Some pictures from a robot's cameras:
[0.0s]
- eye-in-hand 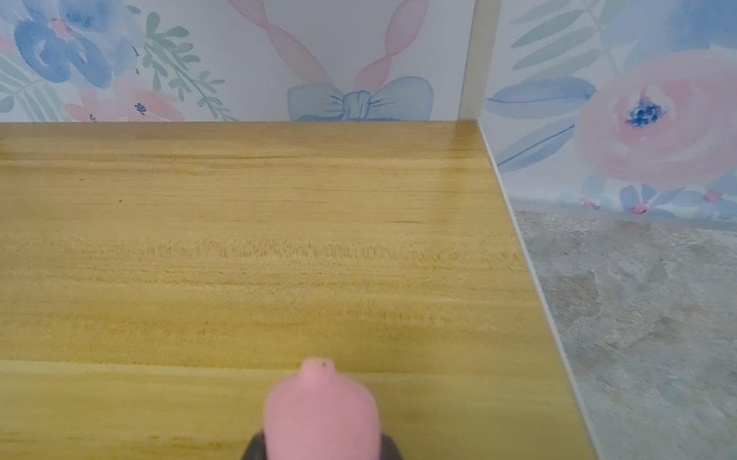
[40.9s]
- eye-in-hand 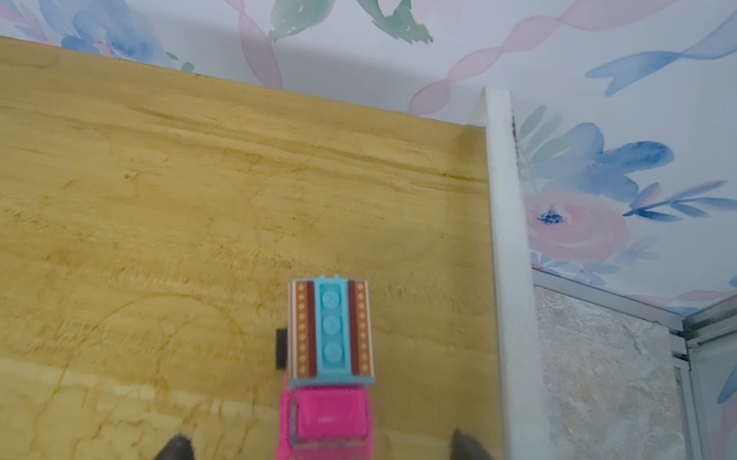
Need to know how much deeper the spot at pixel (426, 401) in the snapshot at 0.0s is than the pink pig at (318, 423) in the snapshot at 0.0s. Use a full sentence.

Along the optical axis, the spot at pixel (426, 401) in the snapshot at 0.0s is offset behind the pink pig at (318, 423) in the snapshot at 0.0s by 43 mm.

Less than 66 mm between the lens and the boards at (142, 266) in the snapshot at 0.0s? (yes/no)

No

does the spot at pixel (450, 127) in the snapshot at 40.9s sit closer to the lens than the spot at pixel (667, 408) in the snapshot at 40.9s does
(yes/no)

Yes

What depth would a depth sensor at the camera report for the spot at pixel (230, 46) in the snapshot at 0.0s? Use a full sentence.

The distance from the camera to the spot at pixel (230, 46) in the snapshot at 0.0s is 387 mm.

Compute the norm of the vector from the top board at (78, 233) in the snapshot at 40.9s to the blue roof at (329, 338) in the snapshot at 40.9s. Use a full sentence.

In the real scene, the top board at (78, 233) in the snapshot at 40.9s and the blue roof at (329, 338) in the snapshot at 40.9s are separated by 111 mm, point to point.

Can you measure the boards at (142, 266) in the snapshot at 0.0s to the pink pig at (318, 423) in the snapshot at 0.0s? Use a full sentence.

In the real scene, the boards at (142, 266) in the snapshot at 0.0s and the pink pig at (318, 423) in the snapshot at 0.0s are separated by 107 mm, point to point.

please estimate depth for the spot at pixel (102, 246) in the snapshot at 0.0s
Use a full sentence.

The distance between the lens and the spot at pixel (102, 246) in the snapshot at 0.0s is 161 mm.

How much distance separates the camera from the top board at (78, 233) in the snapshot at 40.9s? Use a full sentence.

Along the camera's viewing axis, the top board at (78, 233) in the snapshot at 40.9s is 155 mm out.

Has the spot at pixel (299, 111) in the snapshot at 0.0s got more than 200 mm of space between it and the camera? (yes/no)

Yes

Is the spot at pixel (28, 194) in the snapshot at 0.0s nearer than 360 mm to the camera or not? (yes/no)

Yes

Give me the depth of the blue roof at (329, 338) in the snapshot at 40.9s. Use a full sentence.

The image puts the blue roof at (329, 338) in the snapshot at 40.9s at a depth of 123 mm.

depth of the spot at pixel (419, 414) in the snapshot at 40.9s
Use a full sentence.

The z-distance from the camera to the spot at pixel (419, 414) in the snapshot at 40.9s is 151 mm.

